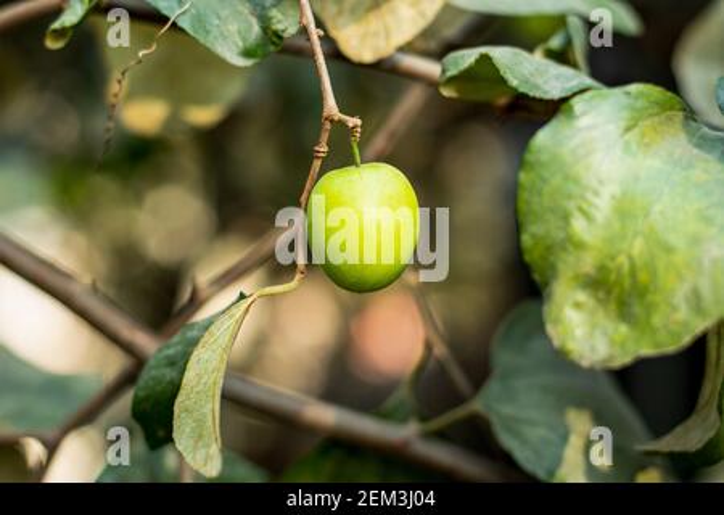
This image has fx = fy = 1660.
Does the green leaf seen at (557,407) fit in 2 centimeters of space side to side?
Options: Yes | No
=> No
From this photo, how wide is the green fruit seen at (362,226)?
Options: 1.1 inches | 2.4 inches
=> 1.1 inches
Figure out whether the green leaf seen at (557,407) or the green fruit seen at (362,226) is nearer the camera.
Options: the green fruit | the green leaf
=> the green fruit
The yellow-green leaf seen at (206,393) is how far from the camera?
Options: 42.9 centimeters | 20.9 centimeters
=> 42.9 centimeters
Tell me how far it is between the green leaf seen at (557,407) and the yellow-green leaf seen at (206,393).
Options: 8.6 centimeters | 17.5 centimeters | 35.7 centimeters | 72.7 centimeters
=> 17.5 centimeters
